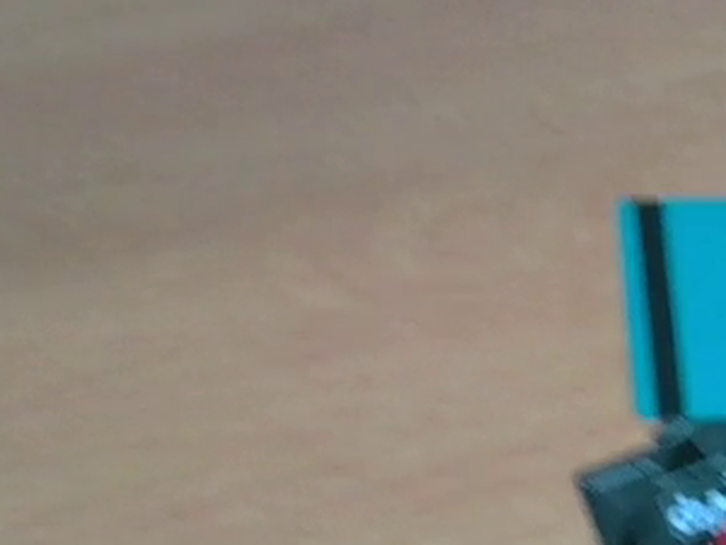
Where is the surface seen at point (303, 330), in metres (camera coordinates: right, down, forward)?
(-0.021, 0.021, 0.340)

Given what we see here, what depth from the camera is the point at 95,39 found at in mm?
366

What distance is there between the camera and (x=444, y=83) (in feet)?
1.22

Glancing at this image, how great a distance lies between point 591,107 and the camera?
0.37m

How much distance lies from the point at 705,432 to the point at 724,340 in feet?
0.12

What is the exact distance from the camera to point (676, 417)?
33.9 cm

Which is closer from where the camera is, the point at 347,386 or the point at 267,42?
the point at 347,386

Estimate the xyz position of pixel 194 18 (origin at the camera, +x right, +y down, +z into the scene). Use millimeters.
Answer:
(-63, -94, 371)

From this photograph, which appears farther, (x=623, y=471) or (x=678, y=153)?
(x=678, y=153)

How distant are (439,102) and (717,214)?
0.12 meters

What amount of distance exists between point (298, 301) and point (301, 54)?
0.10 m

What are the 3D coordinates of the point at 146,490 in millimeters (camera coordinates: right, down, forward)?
(-74, 75, 321)

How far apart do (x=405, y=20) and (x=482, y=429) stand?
0.16 meters

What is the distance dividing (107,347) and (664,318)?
202 millimetres

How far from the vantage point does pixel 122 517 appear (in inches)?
12.51

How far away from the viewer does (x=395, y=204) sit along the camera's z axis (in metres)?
0.35

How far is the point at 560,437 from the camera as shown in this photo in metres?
0.34

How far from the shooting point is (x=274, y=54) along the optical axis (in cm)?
36.9

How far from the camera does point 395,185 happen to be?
35.7cm

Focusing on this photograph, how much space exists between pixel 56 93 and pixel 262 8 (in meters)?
0.08

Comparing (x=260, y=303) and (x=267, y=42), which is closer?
(x=260, y=303)
